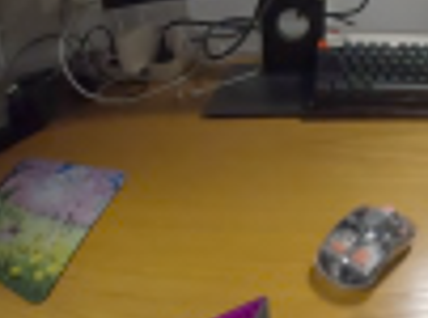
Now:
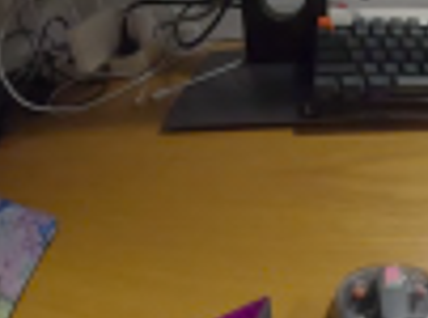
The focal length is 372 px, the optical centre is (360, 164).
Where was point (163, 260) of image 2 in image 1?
[214, 192]
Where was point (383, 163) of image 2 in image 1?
[360, 139]
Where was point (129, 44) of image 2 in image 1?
[166, 54]
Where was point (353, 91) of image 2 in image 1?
[341, 92]
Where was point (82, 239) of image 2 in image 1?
[148, 184]
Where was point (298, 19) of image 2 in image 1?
[303, 41]
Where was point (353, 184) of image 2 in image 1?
[340, 151]
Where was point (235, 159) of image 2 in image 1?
[260, 135]
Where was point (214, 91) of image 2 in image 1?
[240, 91]
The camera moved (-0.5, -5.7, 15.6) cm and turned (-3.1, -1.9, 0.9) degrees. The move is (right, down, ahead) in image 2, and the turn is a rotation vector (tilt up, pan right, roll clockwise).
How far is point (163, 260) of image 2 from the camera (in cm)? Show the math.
Same point in image 1: (214, 192)
Lens distortion: too large to triangulate
Estimated depth ≈ 23.3 cm
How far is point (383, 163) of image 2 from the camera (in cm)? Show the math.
Same point in image 1: (360, 139)
Lens distortion: small
Without the rotation = (360, 139) rotated by (3.1, 1.9, -0.9) degrees = (372, 119)
Shift in y = 119 - 163 = -44 px
Pixels from centre = 119 - 164 = -45 px
Depth = (focal length × move down - pixels from centre × move ahead) / shift = (372 × (-5.7) - (-45) × 15.6) / (-44) = (-2120.4 - (-702)) / (-44) = -1418.4 / (-44) = 32.2 cm
